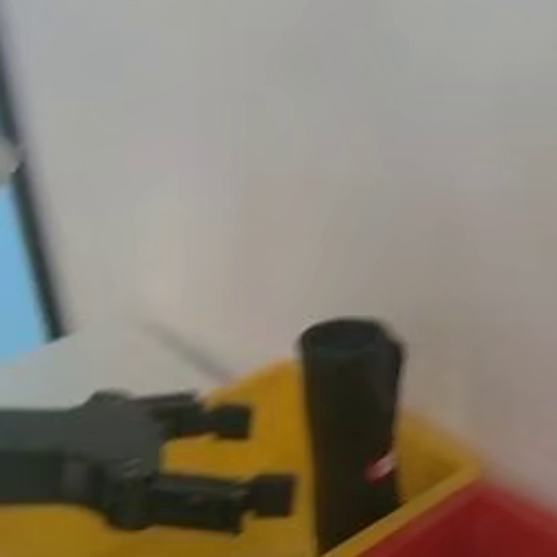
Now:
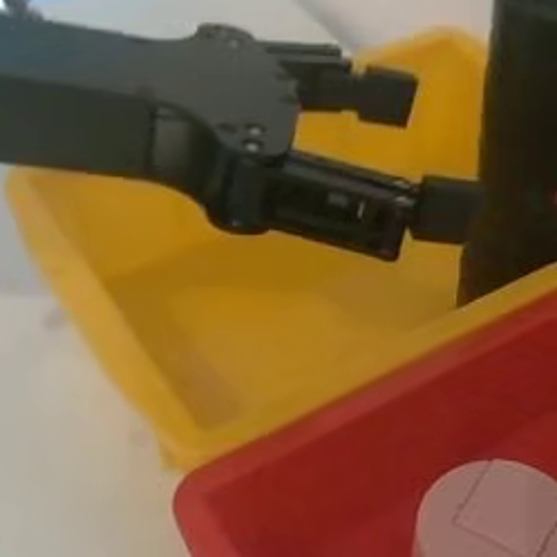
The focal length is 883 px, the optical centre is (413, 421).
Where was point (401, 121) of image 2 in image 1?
[244, 436]
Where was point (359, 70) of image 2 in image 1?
[208, 407]
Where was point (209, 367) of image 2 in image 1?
out of view
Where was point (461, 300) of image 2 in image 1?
out of view
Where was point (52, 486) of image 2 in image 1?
out of view
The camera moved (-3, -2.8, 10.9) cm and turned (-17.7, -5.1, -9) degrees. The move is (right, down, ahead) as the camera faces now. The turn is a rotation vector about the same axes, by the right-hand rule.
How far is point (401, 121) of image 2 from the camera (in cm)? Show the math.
Same point in image 1: (244, 436)
Lens distortion: small
Without the rotation = (244, 436) rotated by (17.7, 5.1, 9) degrees = (340, 136)
Parallax in x = 340 − 401 = -61 px
Pixels from centre = 340 − 413 = -73 px
Depth = (focal length × move right − pixels from centre × move ahead) ÷ parallax = (883 × (-3) − (-73) × 10.9) ÷ (-61) = (-2649 − (-795.7)) ÷ (-61) = -1853.3 ÷ (-61) = 30.4 cm
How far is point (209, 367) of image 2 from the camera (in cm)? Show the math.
Same point in image 1: out of view, so can't triangulate
Depth by eye ≈ 38.9 cm
